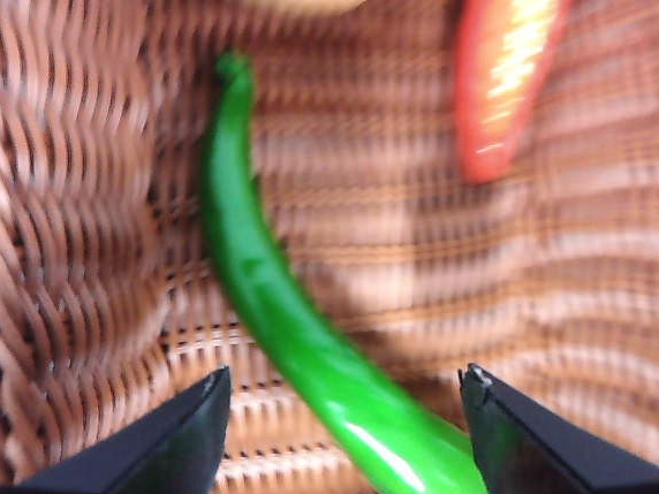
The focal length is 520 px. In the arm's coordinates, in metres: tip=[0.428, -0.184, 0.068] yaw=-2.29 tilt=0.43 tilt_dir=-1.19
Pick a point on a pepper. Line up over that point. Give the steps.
Pepper: pixel (304, 347)
Going straight down, the gripper lands at: (335, 371)
Error right in the image ≈ -0.009 m
Error up in the image ≈ 0.007 m
Image right, in the arm's axes = (cos(yaw), sin(yaw)) = (cos(-2.29), sin(-2.29)) = (-0.659, -0.752)
Image up, in the arm's axes = (-sin(yaw), cos(yaw)) = (0.752, -0.659)
Move = error right × image right + error up × image up = -0.009 × (-0.659, -0.752) + 0.007 × (0.752, -0.659) = (0.011, 0.002) m
Goal = tip + move = (0.428, -0.184) + (0.011, 0.002) = (0.439, -0.182) m
Length of the move = √(0.011² + 0.002²) = 0.011 m
Lined up before the move (within 0.02 m)? 0.011 < 0.02, so yes
